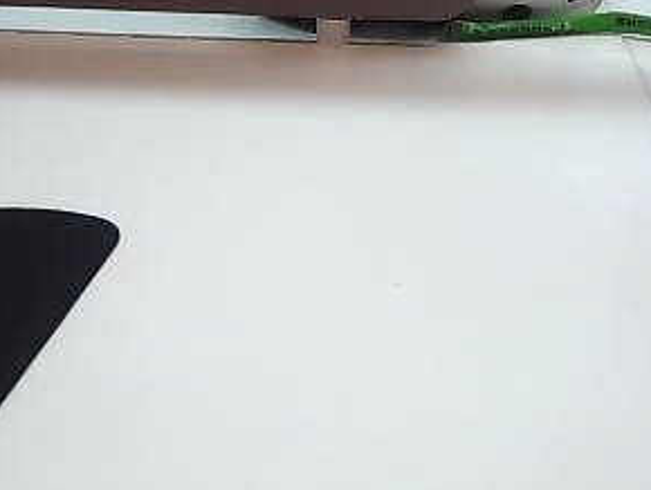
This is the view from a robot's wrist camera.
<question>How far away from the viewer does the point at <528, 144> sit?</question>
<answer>0.567 meters.</answer>
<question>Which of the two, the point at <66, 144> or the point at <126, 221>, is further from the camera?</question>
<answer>The point at <66, 144>.</answer>
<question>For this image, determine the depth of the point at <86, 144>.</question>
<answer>0.558 meters.</answer>
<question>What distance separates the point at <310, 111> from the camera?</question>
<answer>0.605 meters.</answer>
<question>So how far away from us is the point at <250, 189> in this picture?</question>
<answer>0.511 meters.</answer>
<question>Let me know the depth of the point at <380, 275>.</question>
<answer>0.441 meters.</answer>
